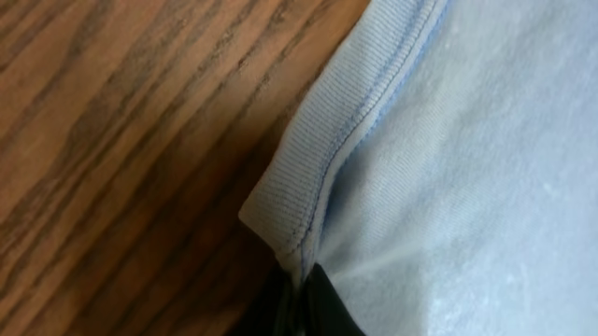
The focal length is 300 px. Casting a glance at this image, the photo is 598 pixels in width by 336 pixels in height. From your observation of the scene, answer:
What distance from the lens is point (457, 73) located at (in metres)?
0.098

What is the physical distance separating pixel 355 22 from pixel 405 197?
0.188ft

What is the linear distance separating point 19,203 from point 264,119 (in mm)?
74

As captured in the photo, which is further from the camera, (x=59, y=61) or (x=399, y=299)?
(x=399, y=299)

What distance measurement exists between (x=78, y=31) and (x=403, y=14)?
94mm

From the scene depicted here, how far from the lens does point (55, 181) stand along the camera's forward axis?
0.087 meters

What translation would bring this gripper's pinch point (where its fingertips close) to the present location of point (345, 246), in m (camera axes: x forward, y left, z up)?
(0.002, -0.015, 0.009)

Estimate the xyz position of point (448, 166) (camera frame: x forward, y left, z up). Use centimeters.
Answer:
(10.0, -4.9, 0.1)

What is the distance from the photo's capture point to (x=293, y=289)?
8.8cm

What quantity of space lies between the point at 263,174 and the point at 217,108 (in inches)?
0.94

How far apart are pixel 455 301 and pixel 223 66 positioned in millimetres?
112

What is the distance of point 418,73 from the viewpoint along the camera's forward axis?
96mm

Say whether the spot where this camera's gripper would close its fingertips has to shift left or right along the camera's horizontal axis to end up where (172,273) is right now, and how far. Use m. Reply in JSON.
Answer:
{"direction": "left", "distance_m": 0.039}

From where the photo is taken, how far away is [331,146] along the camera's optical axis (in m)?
0.094

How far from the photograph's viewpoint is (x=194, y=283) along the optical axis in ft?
0.313

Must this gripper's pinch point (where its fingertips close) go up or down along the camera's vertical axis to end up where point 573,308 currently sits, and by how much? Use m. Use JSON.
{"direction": "down", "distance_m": 0.020}

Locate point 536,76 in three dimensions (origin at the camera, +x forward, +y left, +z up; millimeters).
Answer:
(102, -80, 31)

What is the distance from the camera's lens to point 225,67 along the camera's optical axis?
0.294 ft

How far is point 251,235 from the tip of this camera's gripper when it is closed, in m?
0.019

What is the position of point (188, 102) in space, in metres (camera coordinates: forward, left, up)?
(0.089, 0.033, 0.020)

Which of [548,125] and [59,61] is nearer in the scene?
[59,61]

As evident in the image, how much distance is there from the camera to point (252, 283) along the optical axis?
9.8cm

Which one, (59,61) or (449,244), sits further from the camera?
(449,244)

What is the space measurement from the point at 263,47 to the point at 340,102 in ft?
0.094

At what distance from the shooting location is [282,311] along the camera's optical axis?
0.069 metres
